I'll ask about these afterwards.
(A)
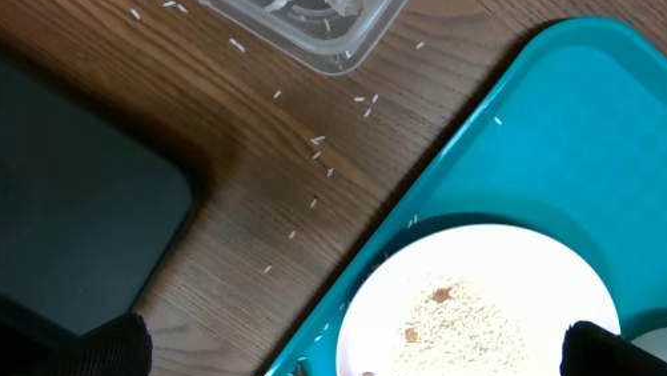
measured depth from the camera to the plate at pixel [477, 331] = 0.287 meters.
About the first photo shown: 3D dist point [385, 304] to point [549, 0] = 0.216 meters.
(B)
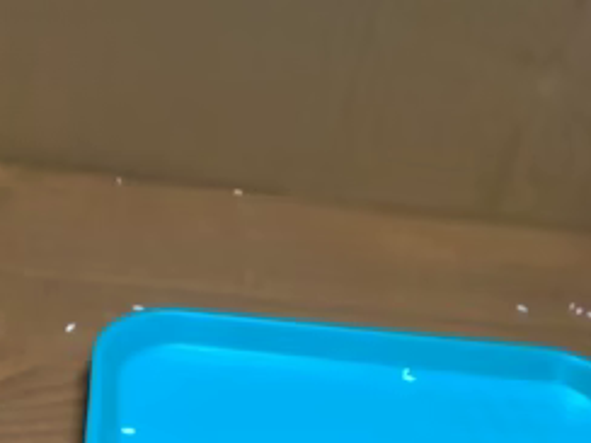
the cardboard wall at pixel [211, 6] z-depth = 0.570 meters.
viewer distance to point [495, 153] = 0.666 meters.
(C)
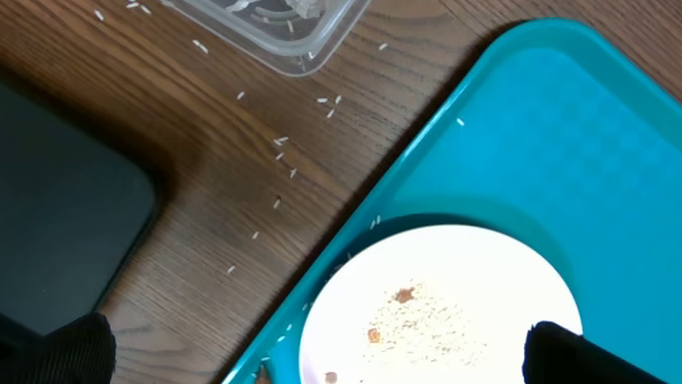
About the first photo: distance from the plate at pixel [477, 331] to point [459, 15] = 0.205 meters.
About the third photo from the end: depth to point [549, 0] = 0.253 meters.
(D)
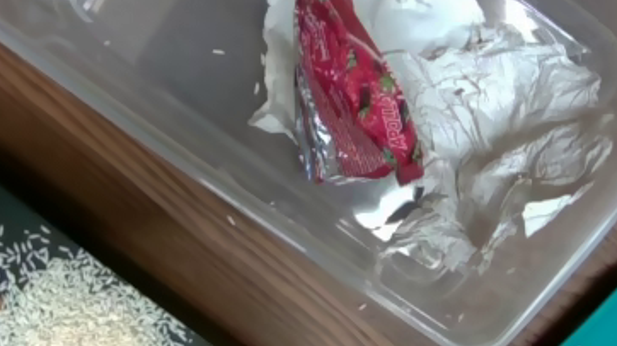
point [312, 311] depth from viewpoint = 0.342 meters.
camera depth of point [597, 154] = 0.249 meters.
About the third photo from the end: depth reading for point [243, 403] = 0.387 meters.
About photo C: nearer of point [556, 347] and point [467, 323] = Point [556, 347].
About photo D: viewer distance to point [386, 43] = 0.309 meters.
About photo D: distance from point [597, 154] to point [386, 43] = 0.123 meters.
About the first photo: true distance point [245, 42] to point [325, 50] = 0.049 meters.
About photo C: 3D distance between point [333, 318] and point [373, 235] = 0.062 meters.
